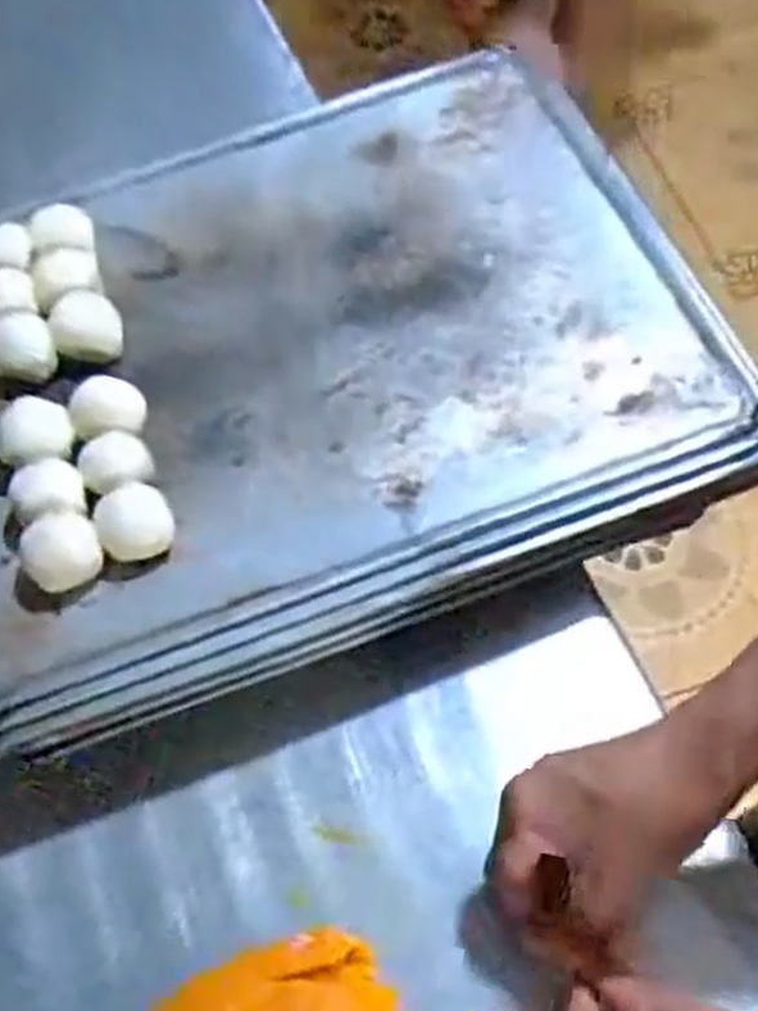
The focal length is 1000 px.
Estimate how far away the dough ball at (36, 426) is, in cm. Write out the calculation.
Edges: (0, 432), (74, 432)
Physical size ≈ 4.1 cm
Apparent size = 74 - 0 = 74 px
Distance = focal length * physical size / apparent size = 1000 * 4.1 / 74 = 55.4 cm
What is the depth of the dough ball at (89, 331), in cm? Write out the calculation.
Edges: (48, 326), (123, 326)
Physical size ≈ 4.3 cm
Apparent size = 123 - 48 = 75 px
Distance = focal length * physical size / apparent size = 1000 * 4.3 / 75 = 57.3 cm
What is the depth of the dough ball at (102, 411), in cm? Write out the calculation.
Edges: (67, 407), (147, 407)
Physical size ≈ 4.4 cm
Apparent size = 147 - 67 = 80 px
Distance = focal length * physical size / apparent size = 1000 * 4.4 / 80 = 55.0 cm
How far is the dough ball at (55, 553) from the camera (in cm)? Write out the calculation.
Edges: (17, 553), (103, 553)
Physical size ≈ 4.4 cm
Apparent size = 103 - 17 = 86 px
Distance = focal length * physical size / apparent size = 1000 * 4.4 / 86 = 51.2 cm
